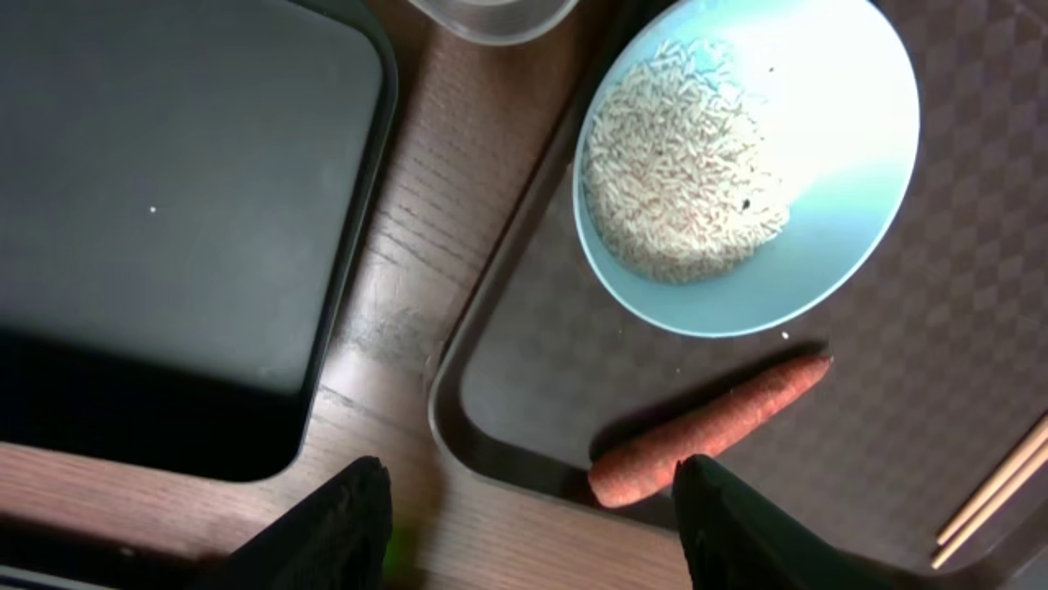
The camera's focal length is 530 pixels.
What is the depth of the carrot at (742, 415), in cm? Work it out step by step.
Physical span ≈ 12.5 cm
Edge pixels: (595, 491), (824, 374)
Apparent span = sqrt((824 - 595)^2 + (491 - 374)^2) = 257 px
Distance = focal length * physical span / apparent span = 530 * 12.5 / 257 = 25.8 cm
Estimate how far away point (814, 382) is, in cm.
25.9
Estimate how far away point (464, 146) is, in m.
0.21
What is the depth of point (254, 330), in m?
0.23
